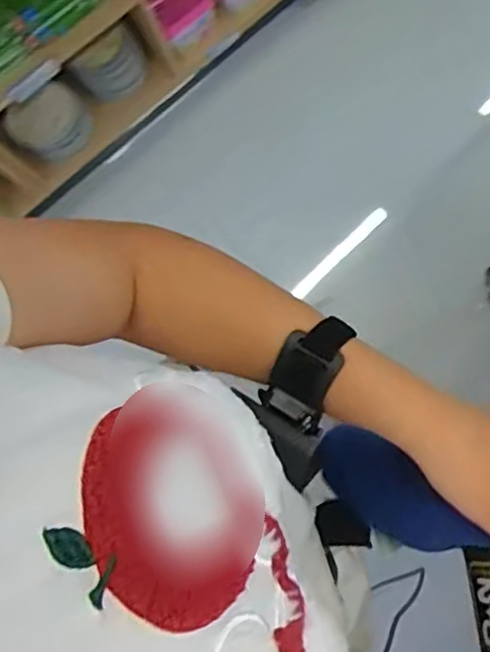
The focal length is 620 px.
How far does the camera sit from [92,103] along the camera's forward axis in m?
1.569

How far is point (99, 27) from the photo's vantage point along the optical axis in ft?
4.023

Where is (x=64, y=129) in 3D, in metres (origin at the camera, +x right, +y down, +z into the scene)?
(-0.398, -0.452, 1.428)

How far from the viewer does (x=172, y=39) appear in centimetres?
146.3

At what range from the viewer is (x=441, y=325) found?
1543mm

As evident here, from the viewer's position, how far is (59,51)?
1.215 metres

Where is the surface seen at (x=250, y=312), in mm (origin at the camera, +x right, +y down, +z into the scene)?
(6, -11, 397)

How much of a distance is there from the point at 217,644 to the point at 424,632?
71.2 cm

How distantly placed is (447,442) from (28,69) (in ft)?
3.765

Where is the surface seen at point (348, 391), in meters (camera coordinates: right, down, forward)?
(0.061, 0.035, 0.358)

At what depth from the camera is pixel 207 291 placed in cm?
39.1

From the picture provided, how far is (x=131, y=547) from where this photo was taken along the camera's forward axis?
220mm

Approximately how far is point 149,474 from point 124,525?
0.016 metres

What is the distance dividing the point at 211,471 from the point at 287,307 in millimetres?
173

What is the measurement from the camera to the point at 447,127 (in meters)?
1.703

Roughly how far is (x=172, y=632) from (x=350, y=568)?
0.269m

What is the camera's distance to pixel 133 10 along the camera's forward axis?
124.4 cm

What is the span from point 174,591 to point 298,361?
172mm
